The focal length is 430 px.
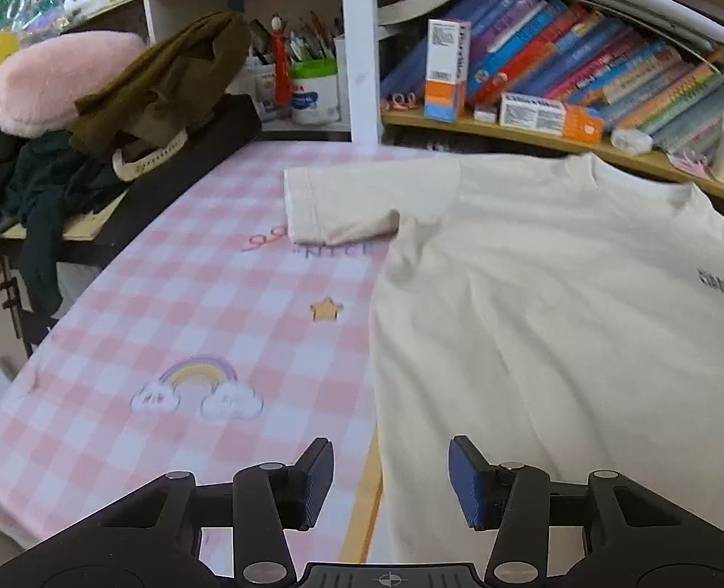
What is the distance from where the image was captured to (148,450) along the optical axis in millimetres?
245

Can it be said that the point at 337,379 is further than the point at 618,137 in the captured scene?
No

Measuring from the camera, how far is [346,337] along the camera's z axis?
307 millimetres

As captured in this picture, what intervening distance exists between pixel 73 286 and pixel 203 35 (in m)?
0.365

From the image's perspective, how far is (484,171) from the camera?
0.487m

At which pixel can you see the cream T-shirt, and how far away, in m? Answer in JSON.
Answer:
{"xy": [563, 322], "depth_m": 0.307}

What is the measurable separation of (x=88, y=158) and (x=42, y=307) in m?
0.213

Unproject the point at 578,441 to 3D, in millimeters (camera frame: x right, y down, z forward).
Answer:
(134, 89, 229)

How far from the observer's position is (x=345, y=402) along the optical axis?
26.5 cm

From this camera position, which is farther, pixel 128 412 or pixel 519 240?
pixel 519 240

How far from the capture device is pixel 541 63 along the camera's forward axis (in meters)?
0.509

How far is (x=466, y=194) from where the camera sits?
1.500ft

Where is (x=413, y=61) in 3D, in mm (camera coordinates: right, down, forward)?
(69, -348, 567)

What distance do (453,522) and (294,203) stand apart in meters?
0.353

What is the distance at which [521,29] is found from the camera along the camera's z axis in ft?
1.592

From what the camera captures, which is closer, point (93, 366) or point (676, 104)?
point (93, 366)

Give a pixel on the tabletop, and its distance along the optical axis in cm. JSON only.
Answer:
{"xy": [190, 304], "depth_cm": 34.8}

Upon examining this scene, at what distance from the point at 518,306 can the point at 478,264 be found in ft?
0.193

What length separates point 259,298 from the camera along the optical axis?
0.348 metres
